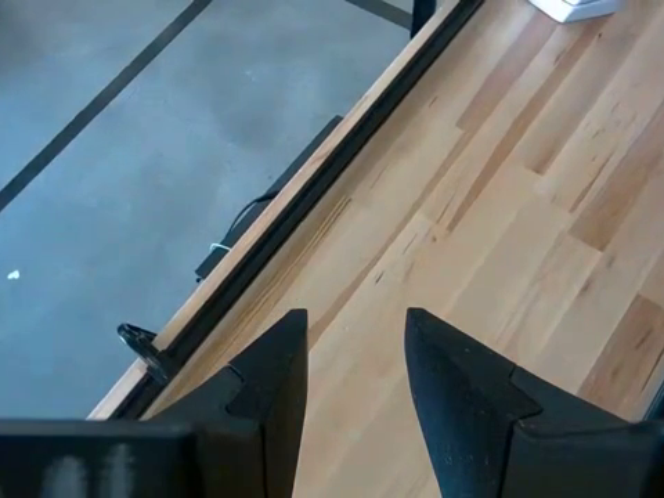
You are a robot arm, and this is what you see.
Which object has the greater depth, the spot at pixel [601, 242] or the spot at pixel [204, 241]? Answer: It's the spot at pixel [204, 241].
How far is the spot at pixel [204, 241] away from the spot at pixel [194, 108]? Give it in centimetres. Answer: 55 cm
If I'm looking through this camera, how far away is the spot at pixel [447, 273]? Give it in centimetres. Answer: The spot at pixel [447, 273] sits about 47 cm away.
Does the spot at pixel [183, 57] fall at a range of less than 300 cm from the camera? Answer: yes
